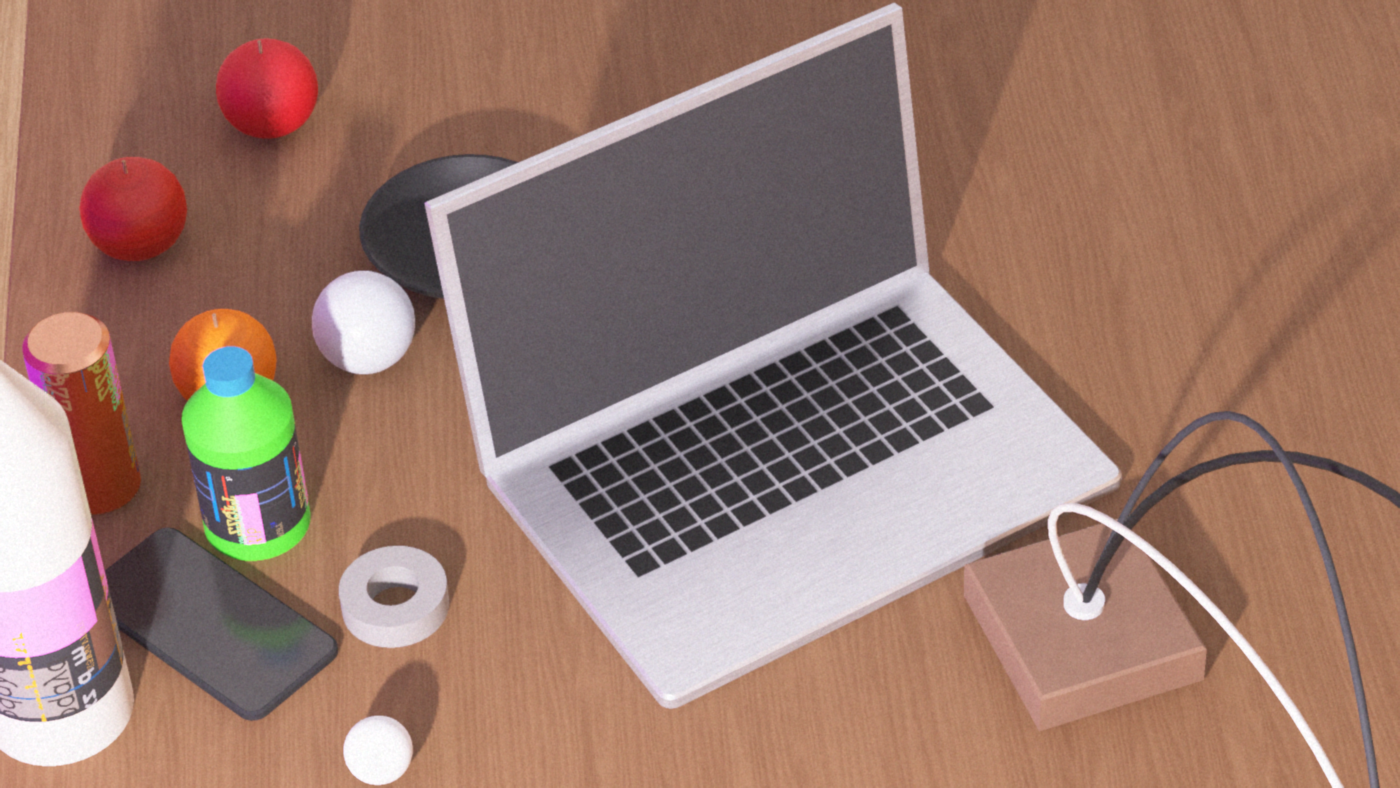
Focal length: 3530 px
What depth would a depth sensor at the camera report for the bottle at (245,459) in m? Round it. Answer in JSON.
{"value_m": 2.1}
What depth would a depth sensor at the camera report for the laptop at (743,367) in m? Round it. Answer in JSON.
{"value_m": 2.3}
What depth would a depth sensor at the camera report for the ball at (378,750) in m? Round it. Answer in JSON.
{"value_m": 2.0}
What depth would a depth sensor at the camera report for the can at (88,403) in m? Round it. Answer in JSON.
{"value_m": 2.2}
